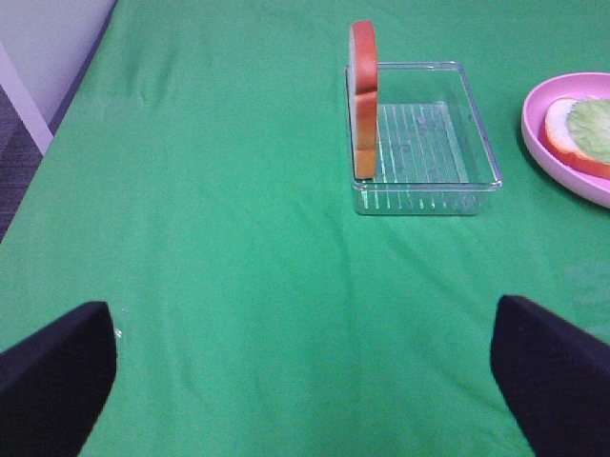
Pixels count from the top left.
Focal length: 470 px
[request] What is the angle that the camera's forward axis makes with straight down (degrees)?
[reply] 37
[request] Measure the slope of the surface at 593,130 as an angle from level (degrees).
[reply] 9
